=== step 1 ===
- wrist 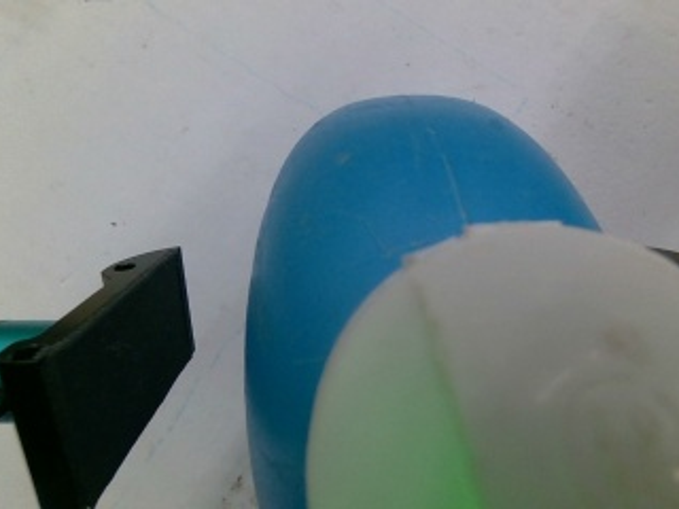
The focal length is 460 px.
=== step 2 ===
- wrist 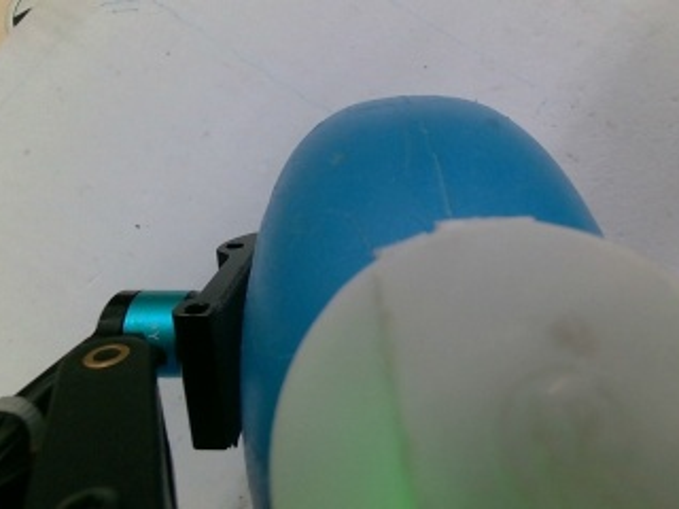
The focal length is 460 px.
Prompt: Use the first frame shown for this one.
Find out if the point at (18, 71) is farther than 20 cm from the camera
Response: Yes

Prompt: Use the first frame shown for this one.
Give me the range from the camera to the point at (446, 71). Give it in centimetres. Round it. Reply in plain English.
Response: I'd say 24 cm.

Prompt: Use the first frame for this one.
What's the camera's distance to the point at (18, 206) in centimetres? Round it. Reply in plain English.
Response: Approximately 23 cm.

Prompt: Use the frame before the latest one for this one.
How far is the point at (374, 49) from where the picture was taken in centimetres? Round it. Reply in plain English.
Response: Somewhere near 24 cm.

